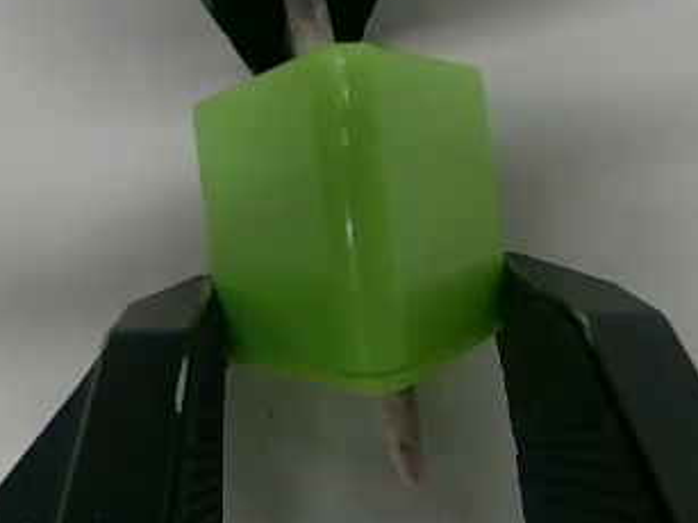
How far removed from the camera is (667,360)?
7.2 centimetres

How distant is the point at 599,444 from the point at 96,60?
2.74 inches

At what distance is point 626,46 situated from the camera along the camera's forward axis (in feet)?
0.350

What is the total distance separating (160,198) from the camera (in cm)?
10.2

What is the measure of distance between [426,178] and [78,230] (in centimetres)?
4.3

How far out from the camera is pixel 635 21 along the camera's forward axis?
107mm

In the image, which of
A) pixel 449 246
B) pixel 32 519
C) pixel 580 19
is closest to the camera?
pixel 32 519

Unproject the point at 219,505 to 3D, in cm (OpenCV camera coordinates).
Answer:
(-1.2, 2.3, 8.4)

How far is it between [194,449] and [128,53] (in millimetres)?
52

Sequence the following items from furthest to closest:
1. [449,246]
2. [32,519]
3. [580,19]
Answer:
[580,19] → [449,246] → [32,519]

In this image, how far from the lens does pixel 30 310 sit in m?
0.101

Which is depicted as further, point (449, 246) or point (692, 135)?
point (692, 135)

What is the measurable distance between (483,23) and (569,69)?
1.1 centimetres

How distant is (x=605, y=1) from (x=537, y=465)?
56 mm

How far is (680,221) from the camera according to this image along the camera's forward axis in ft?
0.347

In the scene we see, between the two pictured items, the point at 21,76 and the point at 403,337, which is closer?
the point at 403,337

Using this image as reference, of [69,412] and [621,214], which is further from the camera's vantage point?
[621,214]

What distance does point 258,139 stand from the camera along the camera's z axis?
0.085m

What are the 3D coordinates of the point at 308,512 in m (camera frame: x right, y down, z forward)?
(-0.005, 0.028, 0.099)

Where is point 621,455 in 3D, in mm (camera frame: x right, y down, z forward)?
(19, 14, 66)

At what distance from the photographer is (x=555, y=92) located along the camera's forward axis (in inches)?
4.15

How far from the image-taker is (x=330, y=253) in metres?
0.078
